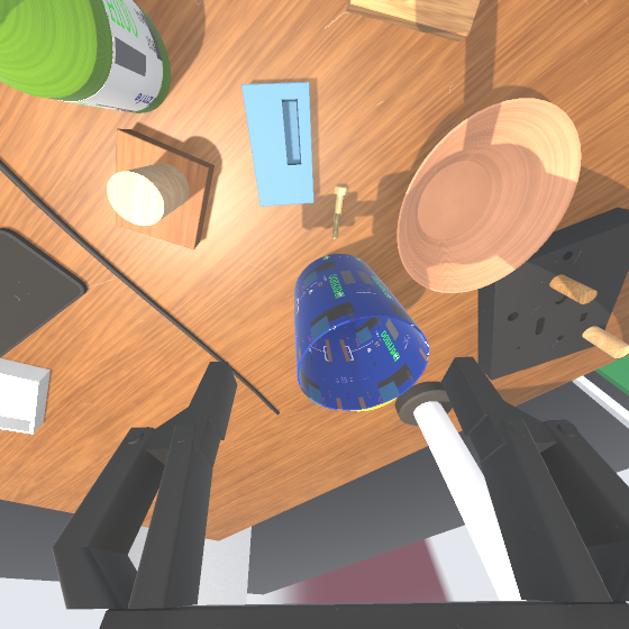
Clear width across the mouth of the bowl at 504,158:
13.6 cm
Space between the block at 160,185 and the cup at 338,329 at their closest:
9.7 cm
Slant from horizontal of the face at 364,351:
88 deg
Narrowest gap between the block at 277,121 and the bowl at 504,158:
6.8 cm
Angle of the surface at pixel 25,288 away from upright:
90 deg
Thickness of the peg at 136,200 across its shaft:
2.9 cm
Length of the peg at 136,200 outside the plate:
5.2 cm
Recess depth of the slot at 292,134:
1.4 cm
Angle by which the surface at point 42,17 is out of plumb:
32 deg
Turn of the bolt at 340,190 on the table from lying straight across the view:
84 deg
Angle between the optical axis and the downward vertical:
35 deg
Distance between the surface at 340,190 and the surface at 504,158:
13.3 cm
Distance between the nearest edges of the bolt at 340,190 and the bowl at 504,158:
5.2 cm
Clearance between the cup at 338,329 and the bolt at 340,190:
1.7 cm
